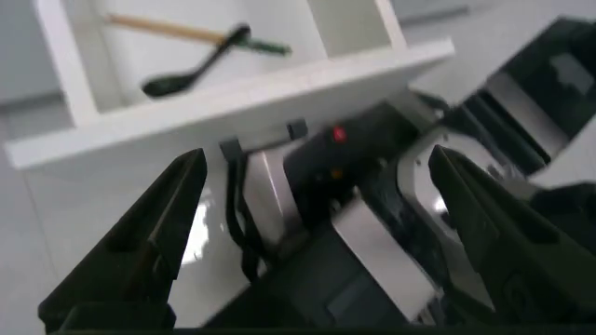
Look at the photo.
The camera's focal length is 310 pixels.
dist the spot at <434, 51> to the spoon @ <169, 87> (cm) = 29.1
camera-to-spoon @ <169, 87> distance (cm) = 36.7
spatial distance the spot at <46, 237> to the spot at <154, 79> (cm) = 47.5
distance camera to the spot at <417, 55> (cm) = 26.4
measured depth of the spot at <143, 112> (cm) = 19.7
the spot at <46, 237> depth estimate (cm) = 61.2
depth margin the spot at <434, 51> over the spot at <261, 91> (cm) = 5.0
